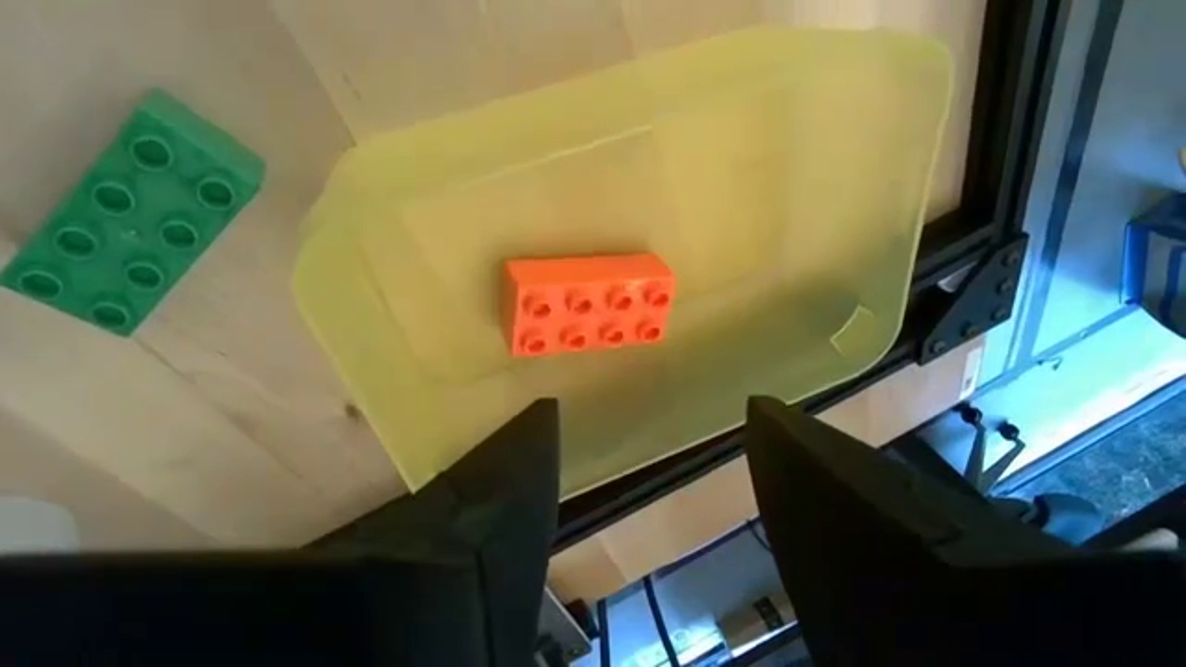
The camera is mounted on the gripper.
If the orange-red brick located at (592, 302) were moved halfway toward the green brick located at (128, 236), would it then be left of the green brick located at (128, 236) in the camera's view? no
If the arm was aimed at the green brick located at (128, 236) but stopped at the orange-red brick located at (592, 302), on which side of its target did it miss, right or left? right
